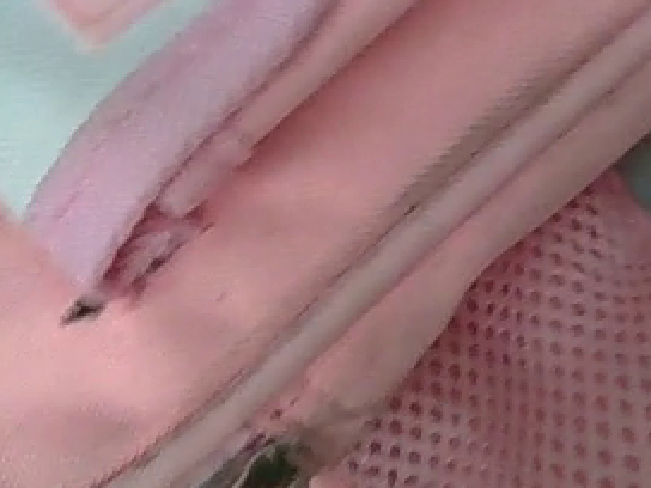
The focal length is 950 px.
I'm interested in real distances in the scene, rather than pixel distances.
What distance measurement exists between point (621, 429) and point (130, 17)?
70 millimetres

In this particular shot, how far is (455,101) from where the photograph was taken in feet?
0.324

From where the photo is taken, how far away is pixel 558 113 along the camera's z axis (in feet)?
0.323

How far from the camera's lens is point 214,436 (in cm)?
10.0

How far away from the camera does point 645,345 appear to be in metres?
0.105

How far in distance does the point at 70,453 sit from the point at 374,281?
0.036 metres

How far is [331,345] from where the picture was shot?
0.103 m

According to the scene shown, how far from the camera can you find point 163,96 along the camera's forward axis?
0.098 meters

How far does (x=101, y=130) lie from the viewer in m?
0.100

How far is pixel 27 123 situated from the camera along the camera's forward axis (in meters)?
0.104

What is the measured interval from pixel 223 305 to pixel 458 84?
34 mm

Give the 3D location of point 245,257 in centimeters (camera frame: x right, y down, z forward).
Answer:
(-0.8, 0.1, 10.0)

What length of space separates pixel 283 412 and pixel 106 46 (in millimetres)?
43

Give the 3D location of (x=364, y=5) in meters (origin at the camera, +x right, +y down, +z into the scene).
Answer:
(0.004, -0.024, 0.096)

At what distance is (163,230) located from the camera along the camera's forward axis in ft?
0.328

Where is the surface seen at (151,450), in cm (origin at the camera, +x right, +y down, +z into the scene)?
(-1.7, 2.1, 9.8)

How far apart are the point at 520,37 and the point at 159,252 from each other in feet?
0.145
